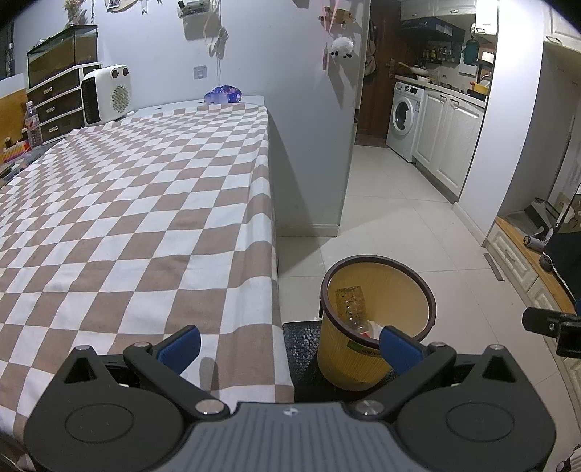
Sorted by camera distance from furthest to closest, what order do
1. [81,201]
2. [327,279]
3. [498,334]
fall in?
[498,334] > [327,279] > [81,201]

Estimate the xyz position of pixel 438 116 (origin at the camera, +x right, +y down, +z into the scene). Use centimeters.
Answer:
(128.8, -129.8, 183.8)

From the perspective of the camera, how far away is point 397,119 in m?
2.505

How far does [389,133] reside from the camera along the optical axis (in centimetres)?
276.2

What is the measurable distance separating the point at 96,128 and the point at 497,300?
6.537 feet

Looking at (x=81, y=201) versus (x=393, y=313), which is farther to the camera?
(x=393, y=313)

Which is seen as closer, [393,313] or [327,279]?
[327,279]

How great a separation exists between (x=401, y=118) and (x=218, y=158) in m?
2.821

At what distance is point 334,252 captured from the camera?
1406mm

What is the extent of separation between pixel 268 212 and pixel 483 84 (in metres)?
2.367

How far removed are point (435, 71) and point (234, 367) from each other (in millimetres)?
3568

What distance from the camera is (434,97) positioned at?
1808 mm

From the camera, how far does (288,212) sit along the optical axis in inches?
54.29

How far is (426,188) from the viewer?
82.05 inches

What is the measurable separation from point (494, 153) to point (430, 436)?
196.4 centimetres

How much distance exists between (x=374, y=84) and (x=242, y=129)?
9.825 feet

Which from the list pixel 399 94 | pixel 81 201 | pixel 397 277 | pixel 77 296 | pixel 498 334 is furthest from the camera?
pixel 399 94

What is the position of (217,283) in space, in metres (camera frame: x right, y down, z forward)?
(-0.056, 0.013, 0.202)

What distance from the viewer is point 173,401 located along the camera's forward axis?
0.062 meters

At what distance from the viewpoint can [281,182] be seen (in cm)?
126.5

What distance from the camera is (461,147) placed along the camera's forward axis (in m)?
1.632

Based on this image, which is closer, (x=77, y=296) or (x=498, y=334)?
(x=77, y=296)

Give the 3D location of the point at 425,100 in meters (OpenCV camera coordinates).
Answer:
(1.270, -1.559, 1.977)
